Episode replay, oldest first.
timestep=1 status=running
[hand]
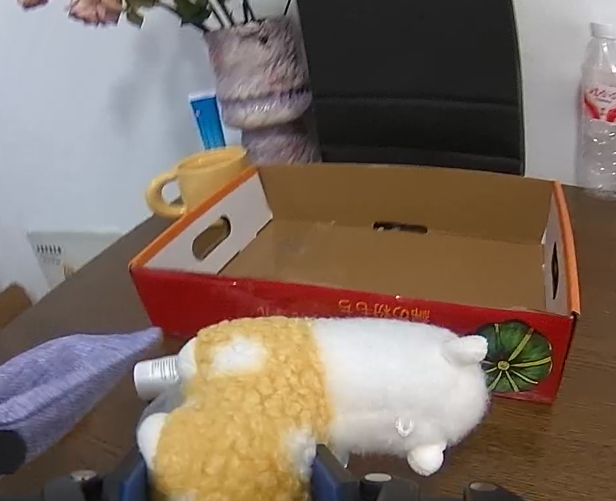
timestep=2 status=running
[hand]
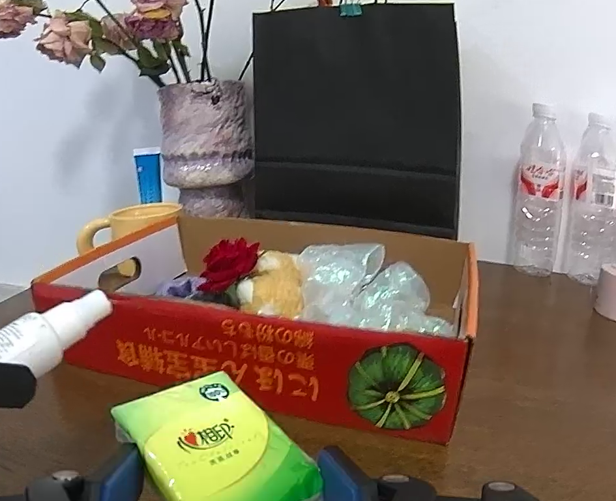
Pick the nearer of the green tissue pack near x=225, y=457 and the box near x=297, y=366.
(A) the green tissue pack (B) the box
(A) the green tissue pack
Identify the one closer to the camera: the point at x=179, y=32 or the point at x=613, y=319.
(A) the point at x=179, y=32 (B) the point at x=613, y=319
(B) the point at x=613, y=319
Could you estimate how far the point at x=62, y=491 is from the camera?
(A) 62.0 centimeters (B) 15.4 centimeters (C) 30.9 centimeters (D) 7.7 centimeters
(D) 7.7 centimeters
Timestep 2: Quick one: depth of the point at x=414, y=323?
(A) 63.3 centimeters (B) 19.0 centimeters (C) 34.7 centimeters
(C) 34.7 centimeters
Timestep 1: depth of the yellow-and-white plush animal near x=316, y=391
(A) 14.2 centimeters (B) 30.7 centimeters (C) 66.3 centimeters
(A) 14.2 centimeters
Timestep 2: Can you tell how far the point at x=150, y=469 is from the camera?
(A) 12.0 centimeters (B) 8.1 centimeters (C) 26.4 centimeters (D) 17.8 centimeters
(A) 12.0 centimeters
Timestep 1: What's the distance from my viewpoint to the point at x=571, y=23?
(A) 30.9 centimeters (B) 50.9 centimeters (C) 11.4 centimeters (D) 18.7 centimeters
(B) 50.9 centimeters
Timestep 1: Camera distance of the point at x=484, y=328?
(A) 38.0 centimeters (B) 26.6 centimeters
(B) 26.6 centimeters
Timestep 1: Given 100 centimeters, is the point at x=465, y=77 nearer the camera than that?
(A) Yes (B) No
(A) Yes
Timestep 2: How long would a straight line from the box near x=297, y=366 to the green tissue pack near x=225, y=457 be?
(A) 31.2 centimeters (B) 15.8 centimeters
(B) 15.8 centimeters
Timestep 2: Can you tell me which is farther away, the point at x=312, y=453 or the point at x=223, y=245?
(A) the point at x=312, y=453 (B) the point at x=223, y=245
(B) the point at x=223, y=245
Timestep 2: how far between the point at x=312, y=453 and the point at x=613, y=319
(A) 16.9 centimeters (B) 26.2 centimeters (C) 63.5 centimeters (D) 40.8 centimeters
(D) 40.8 centimeters
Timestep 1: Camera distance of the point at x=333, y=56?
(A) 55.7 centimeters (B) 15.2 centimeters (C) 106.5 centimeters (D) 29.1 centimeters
(A) 55.7 centimeters
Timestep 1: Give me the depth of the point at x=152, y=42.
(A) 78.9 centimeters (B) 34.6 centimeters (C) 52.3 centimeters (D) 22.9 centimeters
(A) 78.9 centimeters
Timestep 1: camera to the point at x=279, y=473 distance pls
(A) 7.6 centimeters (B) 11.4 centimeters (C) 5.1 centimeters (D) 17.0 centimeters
(B) 11.4 centimeters
